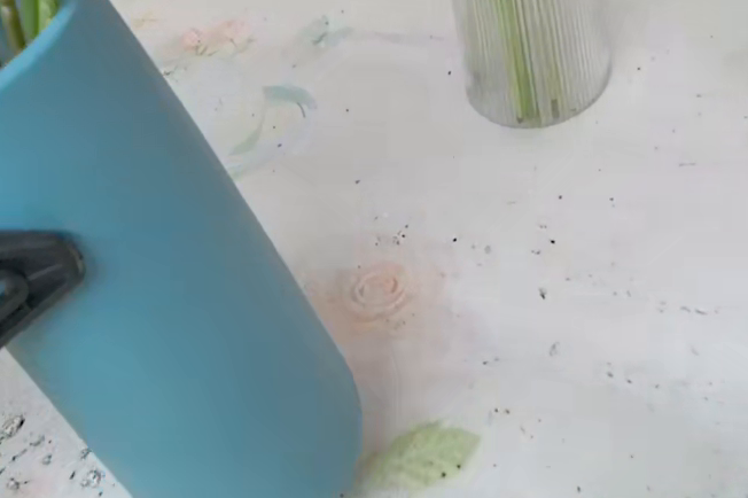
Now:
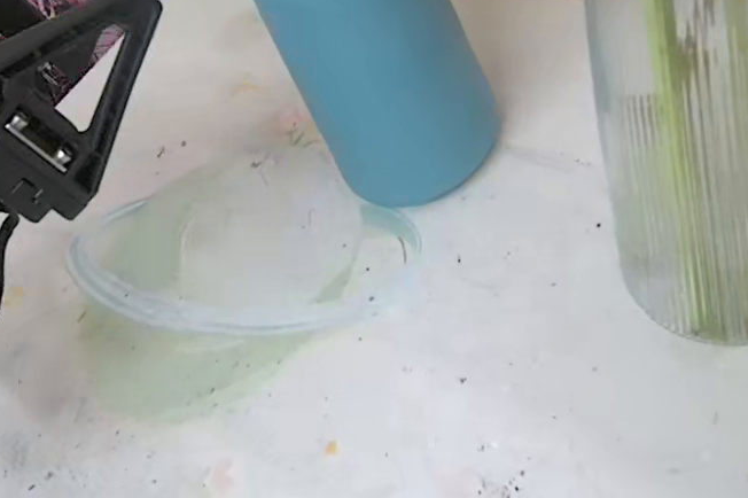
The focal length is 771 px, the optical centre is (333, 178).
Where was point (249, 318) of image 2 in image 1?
hidden
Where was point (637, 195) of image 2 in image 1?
[475, 16]
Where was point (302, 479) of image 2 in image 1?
hidden
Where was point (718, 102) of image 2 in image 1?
out of view
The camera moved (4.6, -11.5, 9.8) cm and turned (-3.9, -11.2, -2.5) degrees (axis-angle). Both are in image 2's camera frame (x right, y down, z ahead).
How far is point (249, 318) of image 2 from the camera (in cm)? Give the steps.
Same point in image 1: hidden, so can't triangulate
Depth by eye ≈ 44.0 cm
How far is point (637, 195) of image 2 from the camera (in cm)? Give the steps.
Same point in image 1: (475, 16)
Lens distortion: small, but non-square pixels can throw off triangulation
Depth by eye ≈ 30.6 cm
